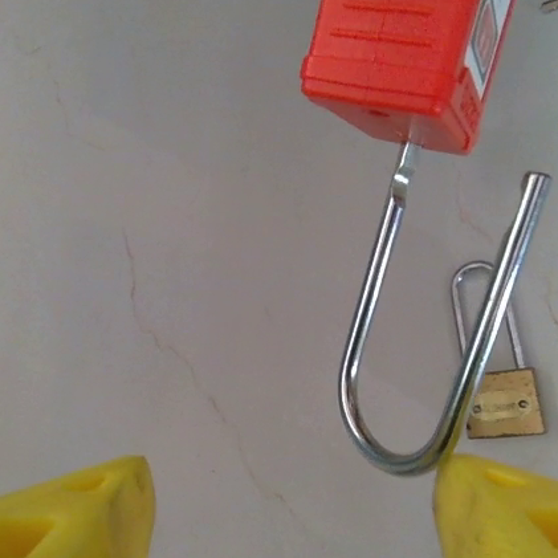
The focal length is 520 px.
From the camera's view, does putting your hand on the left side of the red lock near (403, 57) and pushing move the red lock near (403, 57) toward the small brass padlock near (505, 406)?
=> yes
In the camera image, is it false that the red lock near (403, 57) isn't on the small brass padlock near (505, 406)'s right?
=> no
